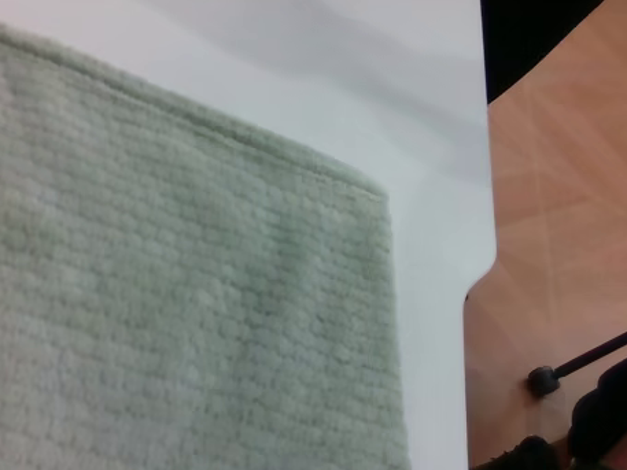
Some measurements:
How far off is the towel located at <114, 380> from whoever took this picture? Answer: 0.29 meters
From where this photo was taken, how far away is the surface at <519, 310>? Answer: 1.51 meters
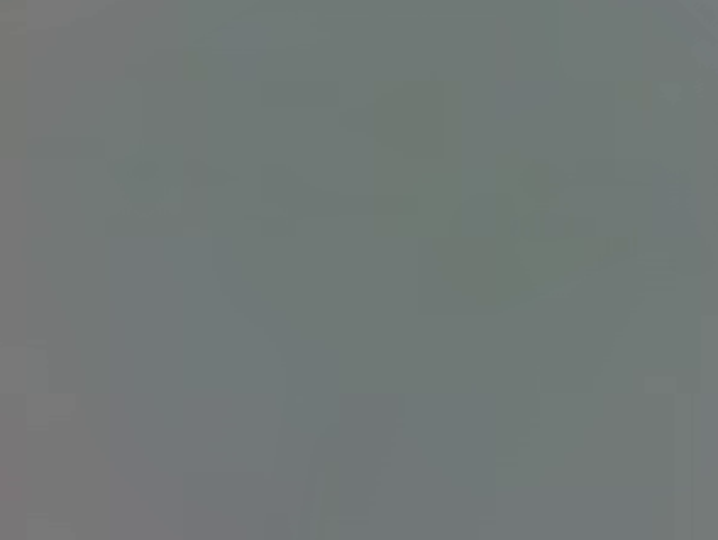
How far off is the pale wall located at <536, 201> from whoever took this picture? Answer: 0.38 meters
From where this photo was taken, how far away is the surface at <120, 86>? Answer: 0.39 meters
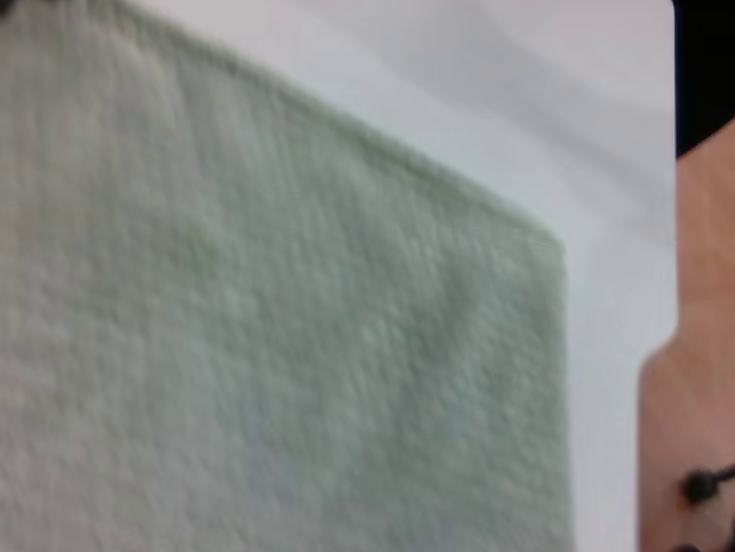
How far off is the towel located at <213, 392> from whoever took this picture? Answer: 0.30 meters
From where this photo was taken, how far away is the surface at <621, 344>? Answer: 0.44 meters
